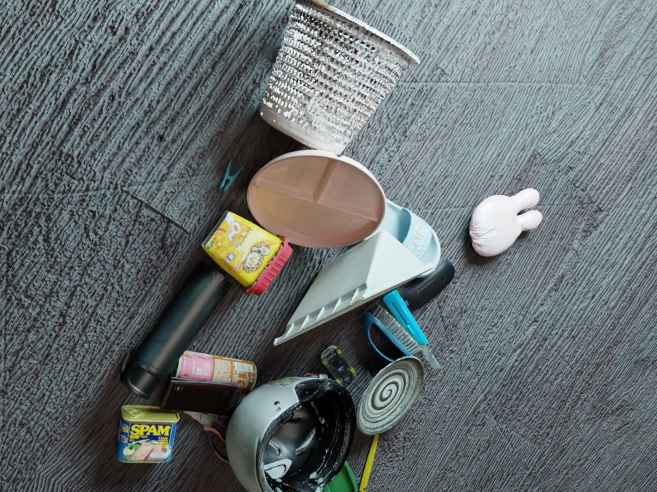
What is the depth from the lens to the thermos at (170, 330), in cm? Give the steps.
Edges: (221, 272), (129, 389)
True span across the view: about 25.3 cm
Span in pixels = sqrt((221 - 129)^2 + (389 - 272)^2) = 149 px
Focal length: about 630 px
Distance = focal length * true span / span in pixels = 630 * 25.3 / 149 = 107.0 cm
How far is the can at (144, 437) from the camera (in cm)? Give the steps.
Edges: (118, 432), (175, 432)
True span across the view: about 10.0 cm
Span in pixels = 175 - 118 = 57 px
Distance = focal length * true span / span in pixels = 630 * 10.0 / 57 = 110.5 cm
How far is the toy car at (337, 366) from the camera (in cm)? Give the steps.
Edges: (325, 348), (351, 383)
True span across the view: about 8.3 cm
Span in pixels = sqrt((351 - 325)^2 + (383 - 348)^2) = 44 px
Distance = focal length * true span / span in pixels = 630 * 8.3 / 44 = 118.8 cm
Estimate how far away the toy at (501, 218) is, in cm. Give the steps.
Edges: (470, 221), (541, 221)
True span across the view: about 13.9 cm
Span in pixels = 541 - 470 = 71 px
Distance = focal length * true span / span in pixels = 630 * 13.9 / 71 = 123.3 cm
